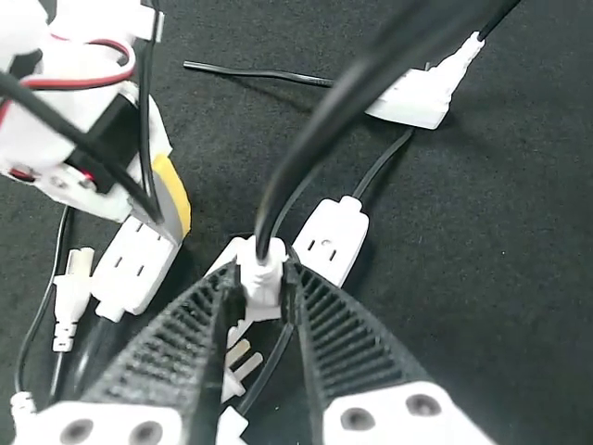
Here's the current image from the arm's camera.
What's the range from the camera to the white plug at pixel (260, 290)? Use cm. Tell me briefly.
Answer:
The white plug at pixel (260, 290) lies at roughly 12.5 cm from the camera.
What's the range from the camera to the spot at pixel (358, 275)? Use cm. Tell me briefly.
Answer:
The spot at pixel (358, 275) lies at roughly 22.0 cm from the camera.
What's the range from the camera to the spot at pixel (414, 178)? Use cm. Tell me briefly.
Answer:
The spot at pixel (414, 178) lies at roughly 24.6 cm from the camera.
What's the range from the camera to the spot at pixel (492, 289)? Use cm. Tell me briefly.
Answer:
The spot at pixel (492, 289) lies at roughly 21.0 cm from the camera.
What's the range from the camera to the spot at pixel (575, 295)? Use cm. Tell me briefly.
Answer:
The spot at pixel (575, 295) lies at roughly 20.5 cm from the camera.
What's the range from the camera to the spot at pixel (56, 396)? Use cm. Tell me briefly.
Answer:
The spot at pixel (56, 396) lies at roughly 20.4 cm from the camera.
Please report the distance between the lens and the spot at pixel (437, 234). Use cm. Tell me briefly.
Answer:
The spot at pixel (437, 234) has a depth from the camera of 22.8 cm.
